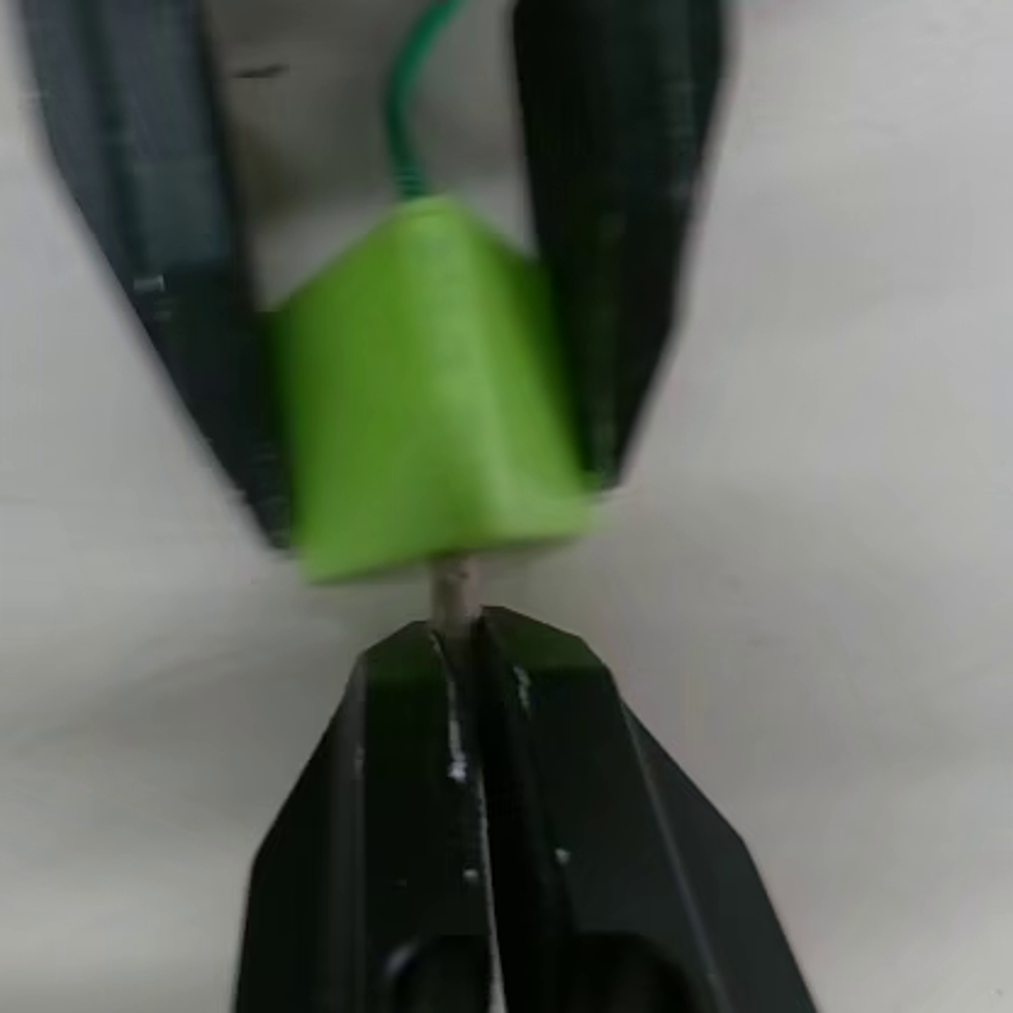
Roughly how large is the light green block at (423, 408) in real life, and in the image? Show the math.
True size ≈ 2.8 cm
Edge pixels: (389, 220), (449, 550)
Size in the image = √((449 − 389)² + (550 − 220)²) = 335 px
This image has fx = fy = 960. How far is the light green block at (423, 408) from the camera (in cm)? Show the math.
Distance = focal length × true size ÷ size in the image = 960 × 2.8 ÷ 335 = 8.0 cm
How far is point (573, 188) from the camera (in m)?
0.08
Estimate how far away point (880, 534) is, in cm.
10.5
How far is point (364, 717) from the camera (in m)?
0.07
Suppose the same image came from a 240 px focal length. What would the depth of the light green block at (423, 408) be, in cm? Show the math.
Distance = focal length × true size ÷ size in the image = 240 × 2.8 ÷ 335 = 2.0 cm
